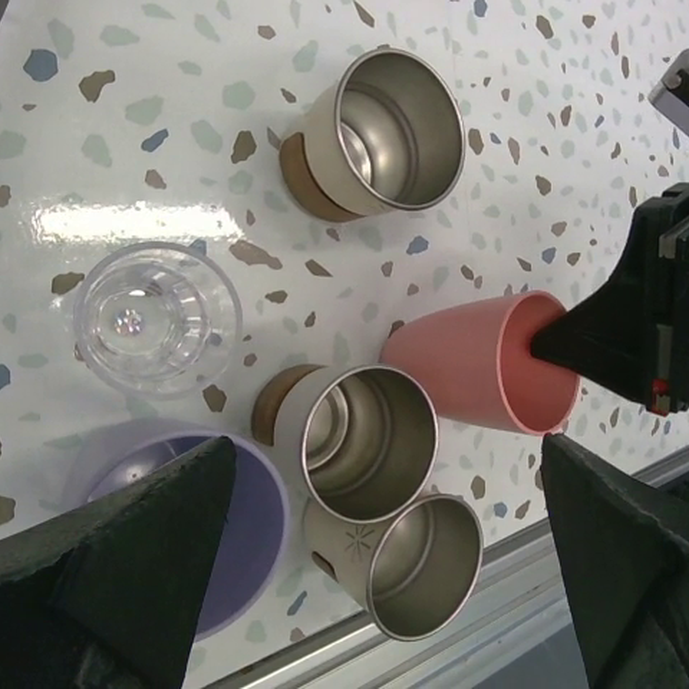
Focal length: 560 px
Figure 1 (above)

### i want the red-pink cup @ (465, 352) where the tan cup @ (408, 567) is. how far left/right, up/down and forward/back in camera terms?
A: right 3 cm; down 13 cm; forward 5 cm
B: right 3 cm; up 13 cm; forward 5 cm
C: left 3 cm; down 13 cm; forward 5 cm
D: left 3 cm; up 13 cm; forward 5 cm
C

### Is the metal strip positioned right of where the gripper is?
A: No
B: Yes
B

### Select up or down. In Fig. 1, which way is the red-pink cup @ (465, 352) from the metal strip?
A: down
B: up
B

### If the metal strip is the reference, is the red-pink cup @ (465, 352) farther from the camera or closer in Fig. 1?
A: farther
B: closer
B

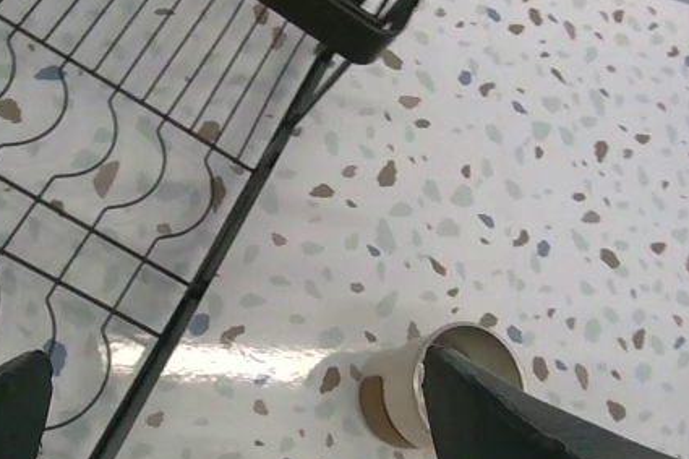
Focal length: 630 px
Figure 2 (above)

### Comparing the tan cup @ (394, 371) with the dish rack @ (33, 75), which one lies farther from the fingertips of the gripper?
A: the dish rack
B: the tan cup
A

